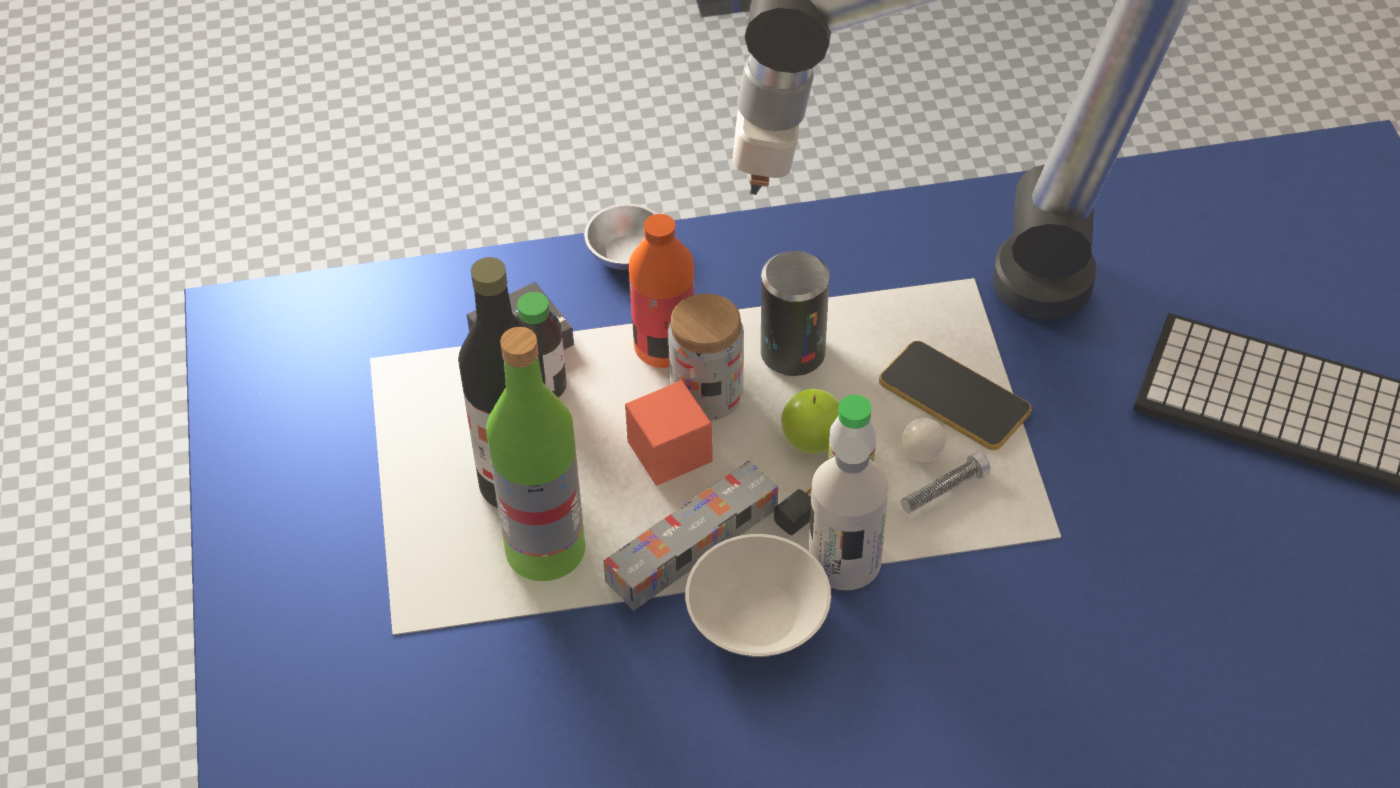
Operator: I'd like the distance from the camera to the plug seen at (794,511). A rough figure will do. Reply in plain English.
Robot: About 1.9 metres from the camera.
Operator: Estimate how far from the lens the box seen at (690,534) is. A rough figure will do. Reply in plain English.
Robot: Maybe 1.9 metres.
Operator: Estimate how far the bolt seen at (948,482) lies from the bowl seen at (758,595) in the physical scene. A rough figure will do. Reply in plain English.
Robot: Just about 0.2 metres.
